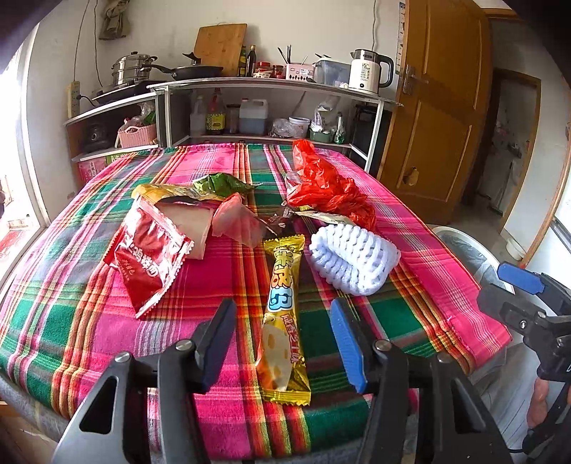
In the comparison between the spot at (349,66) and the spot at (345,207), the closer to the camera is the spot at (345,207).
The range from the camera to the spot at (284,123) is 110.8 cm.
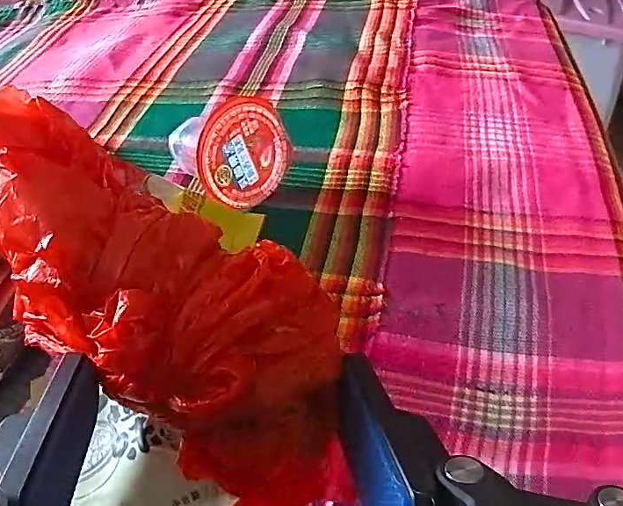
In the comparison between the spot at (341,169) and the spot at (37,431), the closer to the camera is the spot at (37,431).
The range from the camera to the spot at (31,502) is 6.7 cm.
